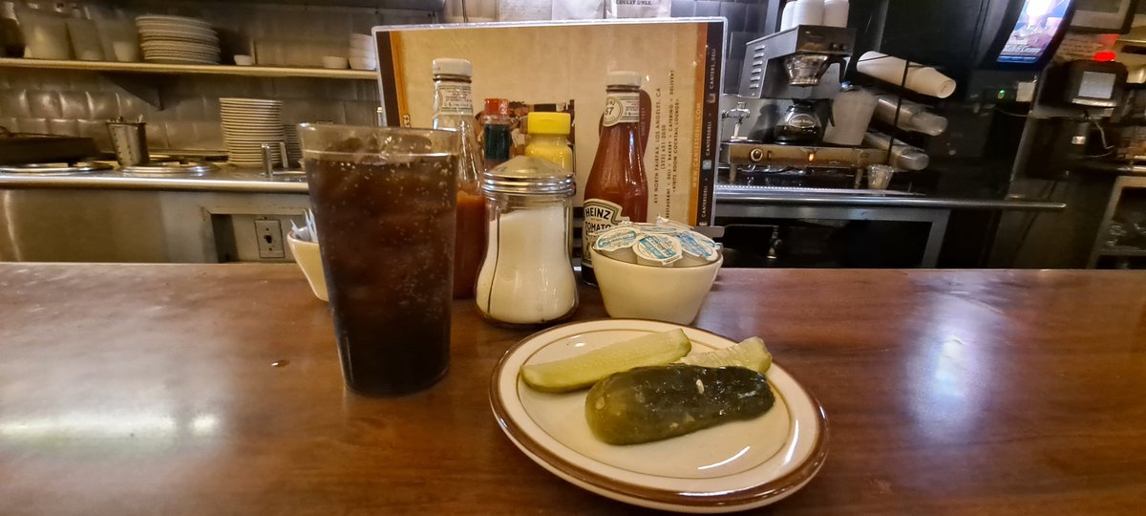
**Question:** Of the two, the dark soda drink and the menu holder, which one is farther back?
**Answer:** menu holder

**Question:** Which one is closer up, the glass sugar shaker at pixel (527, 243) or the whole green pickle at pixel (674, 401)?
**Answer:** whole green pickle

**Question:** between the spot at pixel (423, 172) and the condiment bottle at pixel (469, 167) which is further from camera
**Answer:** condiment bottle at pixel (469, 167)

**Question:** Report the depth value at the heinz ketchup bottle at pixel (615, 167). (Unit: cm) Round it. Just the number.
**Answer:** 55

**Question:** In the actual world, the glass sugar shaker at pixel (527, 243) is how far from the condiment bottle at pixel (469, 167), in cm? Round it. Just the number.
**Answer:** 9

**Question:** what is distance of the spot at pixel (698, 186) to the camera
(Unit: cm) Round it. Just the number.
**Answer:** 68

